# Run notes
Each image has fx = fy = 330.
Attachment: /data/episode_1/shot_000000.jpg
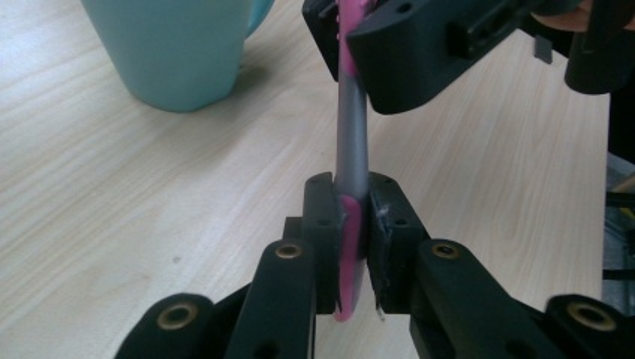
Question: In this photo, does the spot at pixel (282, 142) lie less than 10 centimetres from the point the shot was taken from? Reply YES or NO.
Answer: NO.

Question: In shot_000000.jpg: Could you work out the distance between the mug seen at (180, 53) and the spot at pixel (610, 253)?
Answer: 147.3 centimetres or so.

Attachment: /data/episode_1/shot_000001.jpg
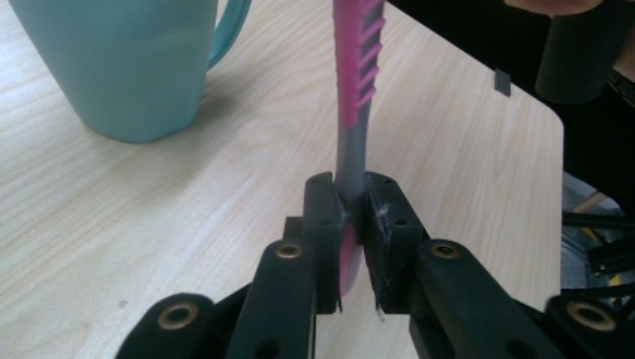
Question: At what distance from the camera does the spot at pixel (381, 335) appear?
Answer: I'd estimate 18.0 centimetres.

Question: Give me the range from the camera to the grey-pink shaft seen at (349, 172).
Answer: I'd estimate 8.8 centimetres.

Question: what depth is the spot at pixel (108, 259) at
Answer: Roughly 15.8 centimetres.

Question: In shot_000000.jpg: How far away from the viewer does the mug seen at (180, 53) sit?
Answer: It's roughly 15.9 centimetres from the lens.

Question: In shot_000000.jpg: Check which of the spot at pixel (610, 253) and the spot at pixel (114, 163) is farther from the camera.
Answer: The spot at pixel (610, 253).

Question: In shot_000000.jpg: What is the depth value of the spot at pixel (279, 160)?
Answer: 20.4 centimetres from the camera.

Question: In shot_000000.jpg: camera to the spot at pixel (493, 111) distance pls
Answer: The depth is 28.8 centimetres.

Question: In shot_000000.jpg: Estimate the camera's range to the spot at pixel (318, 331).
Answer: I'd say 16.2 centimetres.

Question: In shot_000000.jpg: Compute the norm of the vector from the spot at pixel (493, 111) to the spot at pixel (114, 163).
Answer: Looks like 29.4 centimetres.

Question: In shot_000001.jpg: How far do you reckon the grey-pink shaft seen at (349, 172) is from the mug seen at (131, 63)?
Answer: About 11.6 centimetres apart.

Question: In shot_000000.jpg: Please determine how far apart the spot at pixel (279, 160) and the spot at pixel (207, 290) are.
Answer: About 8.6 centimetres, straight-line.

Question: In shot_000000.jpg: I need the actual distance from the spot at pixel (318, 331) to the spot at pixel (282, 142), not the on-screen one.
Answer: 11.4 centimetres or so.

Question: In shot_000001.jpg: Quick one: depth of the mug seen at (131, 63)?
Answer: About 14.2 centimetres.

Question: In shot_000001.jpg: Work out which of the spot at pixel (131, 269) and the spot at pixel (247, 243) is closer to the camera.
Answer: the spot at pixel (131, 269)

